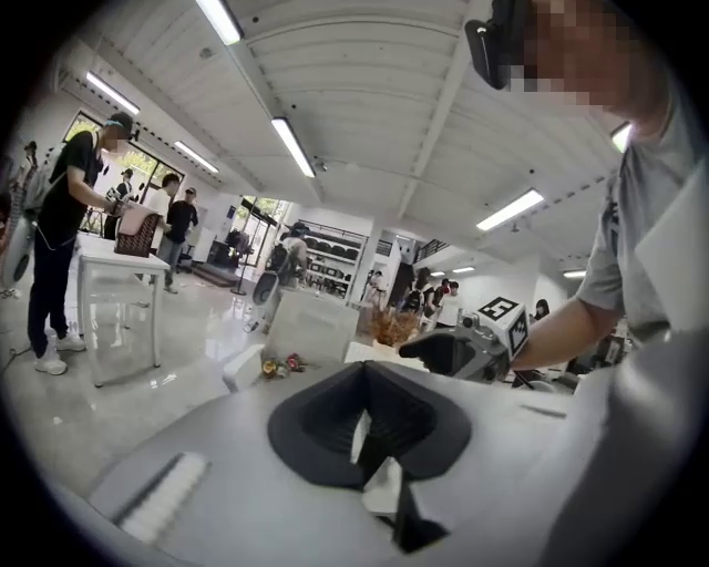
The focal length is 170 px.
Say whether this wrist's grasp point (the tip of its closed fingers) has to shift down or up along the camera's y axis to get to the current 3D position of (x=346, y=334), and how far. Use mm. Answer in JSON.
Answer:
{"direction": "down", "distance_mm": 252}

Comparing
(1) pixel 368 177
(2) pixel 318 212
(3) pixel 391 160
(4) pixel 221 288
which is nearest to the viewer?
(3) pixel 391 160

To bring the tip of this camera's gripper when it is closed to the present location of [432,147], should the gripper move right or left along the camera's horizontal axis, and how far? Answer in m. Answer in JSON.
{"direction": "right", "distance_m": 0.811}

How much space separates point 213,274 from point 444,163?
18.143 feet

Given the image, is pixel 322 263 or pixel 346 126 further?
pixel 322 263

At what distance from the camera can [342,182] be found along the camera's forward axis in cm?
305.9

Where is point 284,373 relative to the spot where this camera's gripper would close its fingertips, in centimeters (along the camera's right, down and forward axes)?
(-38.6, 42.1, 63.8)

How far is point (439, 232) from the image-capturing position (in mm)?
3667

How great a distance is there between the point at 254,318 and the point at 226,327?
0.542 m

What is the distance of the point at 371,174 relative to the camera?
2.599m

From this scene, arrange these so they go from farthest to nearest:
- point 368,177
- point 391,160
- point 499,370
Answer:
point 368,177 > point 391,160 > point 499,370

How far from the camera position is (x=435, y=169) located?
201.0 cm

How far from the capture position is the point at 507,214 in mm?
1656

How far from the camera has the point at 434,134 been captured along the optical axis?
1278 mm

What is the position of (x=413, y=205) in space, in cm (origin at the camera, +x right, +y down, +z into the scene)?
(114.5, -156.6, 317.9)

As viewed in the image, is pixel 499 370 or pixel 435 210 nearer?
pixel 499 370

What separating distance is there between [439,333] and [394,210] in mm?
3921

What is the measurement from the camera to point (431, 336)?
0.906 ft

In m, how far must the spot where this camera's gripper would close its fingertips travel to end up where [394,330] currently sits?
0.566

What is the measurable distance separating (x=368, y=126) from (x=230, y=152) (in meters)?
2.987

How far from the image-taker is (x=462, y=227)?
3309 mm

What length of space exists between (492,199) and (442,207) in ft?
3.129

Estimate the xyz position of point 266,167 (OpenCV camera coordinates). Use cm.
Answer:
(-199.3, -246.9, 294.8)

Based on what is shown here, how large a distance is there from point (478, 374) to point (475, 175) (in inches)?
105.77

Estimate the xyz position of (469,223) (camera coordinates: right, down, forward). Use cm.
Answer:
(232.6, -121.9, 302.6)

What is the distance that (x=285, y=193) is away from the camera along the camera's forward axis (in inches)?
152.14
